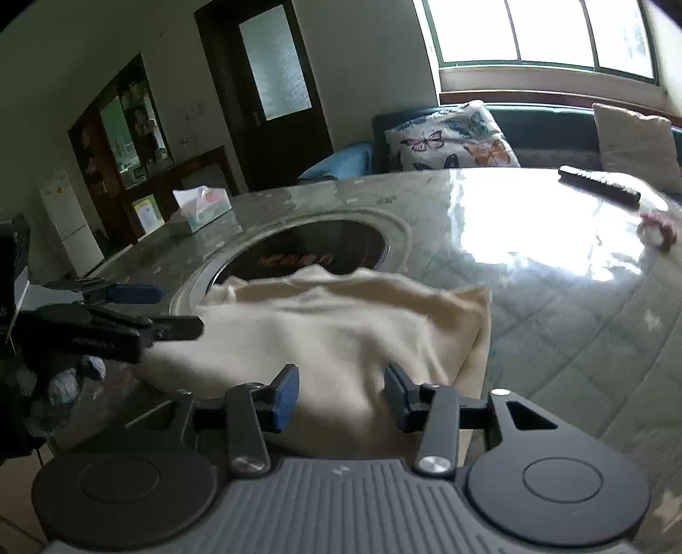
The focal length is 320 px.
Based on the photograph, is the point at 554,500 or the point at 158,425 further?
the point at 158,425

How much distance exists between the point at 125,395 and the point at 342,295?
236mm

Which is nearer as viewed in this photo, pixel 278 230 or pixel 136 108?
pixel 278 230

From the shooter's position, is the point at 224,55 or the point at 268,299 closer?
the point at 268,299

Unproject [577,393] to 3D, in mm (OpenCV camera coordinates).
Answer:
(150, 62, 153)

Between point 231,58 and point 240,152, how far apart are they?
894mm

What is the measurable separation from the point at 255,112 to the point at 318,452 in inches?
112.23

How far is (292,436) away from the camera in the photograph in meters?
0.16

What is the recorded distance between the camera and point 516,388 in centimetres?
17.3

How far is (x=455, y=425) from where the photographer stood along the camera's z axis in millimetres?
72

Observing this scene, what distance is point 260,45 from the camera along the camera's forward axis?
1990 mm

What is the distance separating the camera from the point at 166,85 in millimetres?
2124

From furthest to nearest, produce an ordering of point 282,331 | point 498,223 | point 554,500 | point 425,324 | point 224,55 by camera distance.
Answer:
point 224,55 > point 498,223 > point 282,331 > point 425,324 > point 554,500

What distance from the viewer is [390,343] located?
19.5 cm

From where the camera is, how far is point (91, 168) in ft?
10.89

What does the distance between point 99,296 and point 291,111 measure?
261.6 centimetres

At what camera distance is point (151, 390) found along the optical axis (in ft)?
0.82

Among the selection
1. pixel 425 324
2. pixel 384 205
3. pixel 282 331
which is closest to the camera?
pixel 425 324

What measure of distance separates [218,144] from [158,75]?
41.81 inches

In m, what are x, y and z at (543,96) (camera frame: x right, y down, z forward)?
(1.381, -1.359, 1.511)

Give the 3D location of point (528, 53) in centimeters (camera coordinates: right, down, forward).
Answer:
(148.7, -192.9, 162.0)

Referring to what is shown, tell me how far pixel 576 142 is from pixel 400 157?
3.488ft

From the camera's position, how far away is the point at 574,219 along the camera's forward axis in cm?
32.0
